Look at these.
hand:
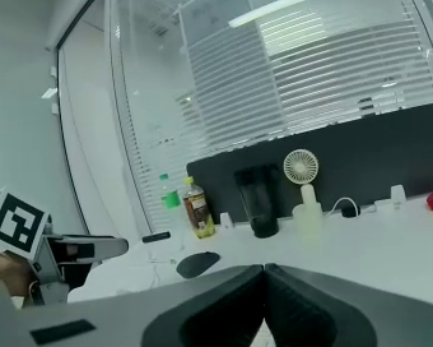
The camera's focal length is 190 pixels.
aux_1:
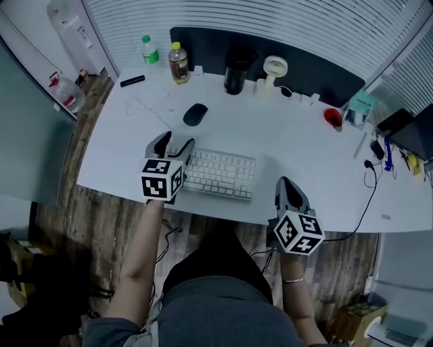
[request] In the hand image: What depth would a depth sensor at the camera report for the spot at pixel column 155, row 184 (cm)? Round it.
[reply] 91cm.
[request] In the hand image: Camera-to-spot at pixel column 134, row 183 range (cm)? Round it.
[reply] 94cm.
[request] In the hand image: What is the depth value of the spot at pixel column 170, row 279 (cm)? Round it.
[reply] 43cm.
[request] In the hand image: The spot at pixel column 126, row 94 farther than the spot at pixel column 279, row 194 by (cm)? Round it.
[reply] 41cm.
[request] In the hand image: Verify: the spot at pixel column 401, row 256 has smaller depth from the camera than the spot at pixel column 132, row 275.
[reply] Yes.
